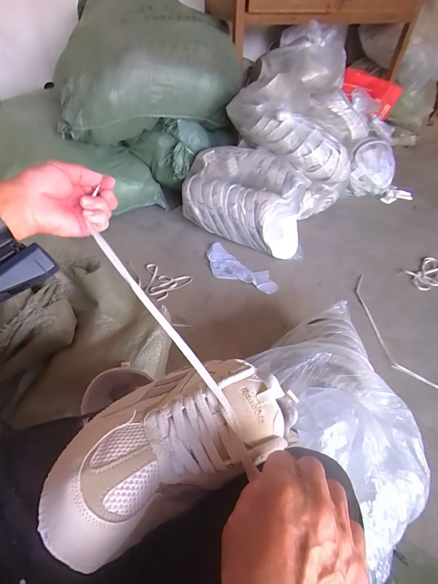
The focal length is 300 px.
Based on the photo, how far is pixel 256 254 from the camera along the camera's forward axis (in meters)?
1.078

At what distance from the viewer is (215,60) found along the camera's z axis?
1.119 m

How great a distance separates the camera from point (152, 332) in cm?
58.3

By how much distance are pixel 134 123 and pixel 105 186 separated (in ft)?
3.100

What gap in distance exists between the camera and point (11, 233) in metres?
0.290

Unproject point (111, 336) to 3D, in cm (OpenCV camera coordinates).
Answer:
(-21.1, 8.7, 58.0)

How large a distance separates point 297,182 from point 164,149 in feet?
1.912

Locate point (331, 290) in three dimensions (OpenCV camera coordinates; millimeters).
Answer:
(365, -4, 959)

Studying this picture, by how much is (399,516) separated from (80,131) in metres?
1.339

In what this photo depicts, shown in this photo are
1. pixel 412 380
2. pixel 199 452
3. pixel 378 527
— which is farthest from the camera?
pixel 412 380

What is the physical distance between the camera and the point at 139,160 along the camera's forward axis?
128.1 centimetres

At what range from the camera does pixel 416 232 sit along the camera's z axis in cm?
116.5

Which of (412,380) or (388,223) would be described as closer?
(412,380)

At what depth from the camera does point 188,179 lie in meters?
1.126

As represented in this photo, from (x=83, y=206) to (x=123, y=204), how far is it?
2.959 ft

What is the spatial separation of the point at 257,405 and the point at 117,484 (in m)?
0.127

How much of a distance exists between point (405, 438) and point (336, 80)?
55.08 inches

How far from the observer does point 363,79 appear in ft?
4.756

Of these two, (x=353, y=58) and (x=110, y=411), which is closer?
(x=110, y=411)

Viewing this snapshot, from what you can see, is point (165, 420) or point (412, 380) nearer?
point (165, 420)

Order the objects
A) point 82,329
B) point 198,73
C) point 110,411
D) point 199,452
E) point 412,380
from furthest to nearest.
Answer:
point 198,73, point 412,380, point 82,329, point 110,411, point 199,452

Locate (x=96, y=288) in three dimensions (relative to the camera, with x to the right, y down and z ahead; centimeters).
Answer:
(-26.1, -0.8, 63.0)

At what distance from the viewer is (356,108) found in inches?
44.32
